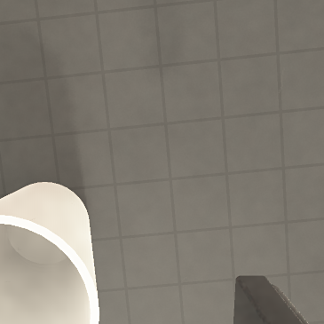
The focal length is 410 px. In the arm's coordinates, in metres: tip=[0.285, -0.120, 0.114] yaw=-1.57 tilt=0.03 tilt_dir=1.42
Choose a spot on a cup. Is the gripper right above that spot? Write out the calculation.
Cup: at (17, 272)
Going straight down, the gripper lands at: (115, 207)
Error right in the picture: about -0.052 m
Error up in the picture: about -0.031 m
Picture right, in the arm's axes = (cos(yaw), sin(yaw)) = (cos(-1.57), sin(-1.57)) = (0.001, -1.000)
Picture up, in the arm's axes = (-sin(yaw), cos(yaw)) = (1.000, 0.001)
Move = error right * picture right + error up * picture up = -0.052 * (0.001, -1.000) + (-0.031) * (1.000, 0.001) = (-0.031, 0.052) m
Target = tip + move = (0.285, -0.120) + (-0.031, 0.052) = (0.254, -0.068) m
Length of the move = sqrt((-0.031)^2 + 0.052^2) = 0.061 m
Lined up (within 0.02 m)? 0.061 >= 0.02, so no
